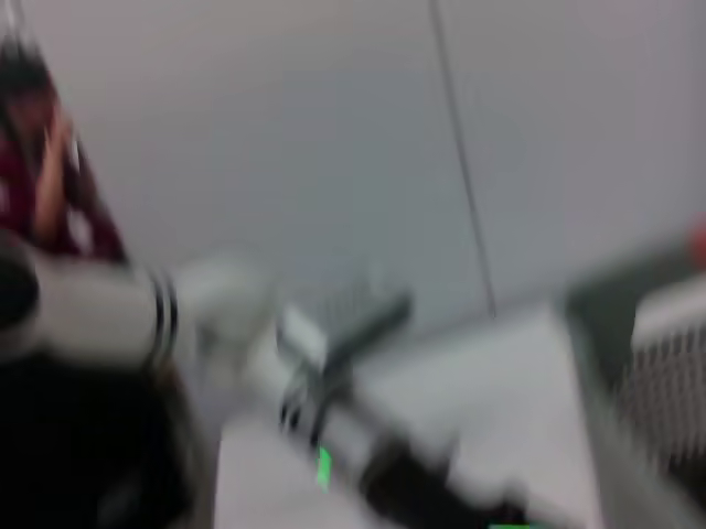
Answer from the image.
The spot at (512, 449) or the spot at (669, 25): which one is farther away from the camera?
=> The spot at (669, 25)
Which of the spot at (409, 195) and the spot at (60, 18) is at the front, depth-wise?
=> The spot at (60, 18)
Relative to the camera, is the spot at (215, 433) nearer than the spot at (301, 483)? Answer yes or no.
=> No
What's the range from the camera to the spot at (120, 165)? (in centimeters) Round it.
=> 58 centimeters
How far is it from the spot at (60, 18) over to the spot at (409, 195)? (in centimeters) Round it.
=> 33 centimeters
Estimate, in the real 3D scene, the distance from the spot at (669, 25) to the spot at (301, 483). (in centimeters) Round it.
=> 54 centimeters
